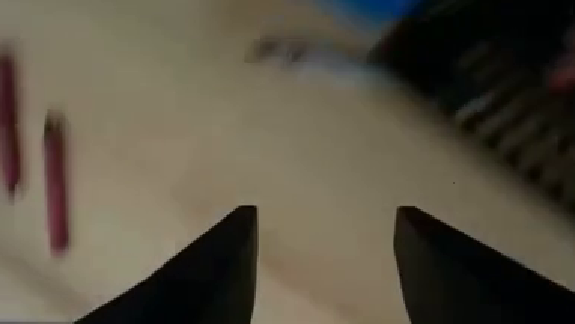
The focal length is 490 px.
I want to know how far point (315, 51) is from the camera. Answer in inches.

Estimated at 7.1 inches.

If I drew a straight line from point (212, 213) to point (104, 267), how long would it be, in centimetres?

Looks like 9.5 centimetres.

